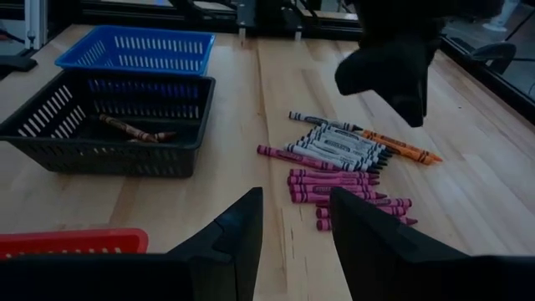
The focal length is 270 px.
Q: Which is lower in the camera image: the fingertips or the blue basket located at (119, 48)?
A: the fingertips
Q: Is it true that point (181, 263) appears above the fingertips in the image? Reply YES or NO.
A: NO
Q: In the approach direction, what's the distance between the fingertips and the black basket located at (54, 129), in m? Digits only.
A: 0.147
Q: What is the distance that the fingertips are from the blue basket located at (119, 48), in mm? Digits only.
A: 372
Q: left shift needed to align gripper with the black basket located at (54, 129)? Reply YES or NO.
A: YES
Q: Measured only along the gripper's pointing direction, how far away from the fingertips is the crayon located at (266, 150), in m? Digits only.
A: 0.172
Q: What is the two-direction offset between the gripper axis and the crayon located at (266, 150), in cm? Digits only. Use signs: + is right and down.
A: -1.5, 4.4
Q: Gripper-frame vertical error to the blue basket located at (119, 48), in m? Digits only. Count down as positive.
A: -0.058
